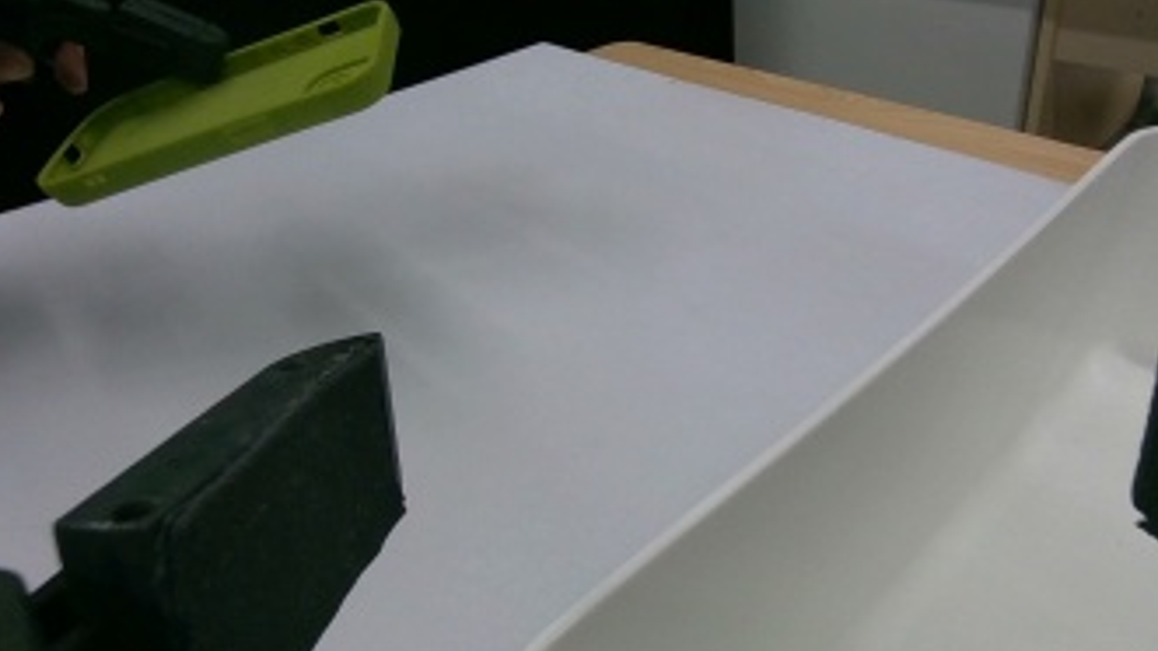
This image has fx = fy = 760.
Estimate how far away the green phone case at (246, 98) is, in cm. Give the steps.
Actual span ≈ 15.4 cm
Edge pixels: (39, 175), (397, 43)
Apparent span = √((397 - 39)² + (175 - 43)²) = 382 px
Depth = focal length · actual span / apparent span = 760 · 15.4 / 382 = 30.6 cm
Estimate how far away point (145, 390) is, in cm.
34.0
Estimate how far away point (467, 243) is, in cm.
42.6
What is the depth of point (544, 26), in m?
1.211
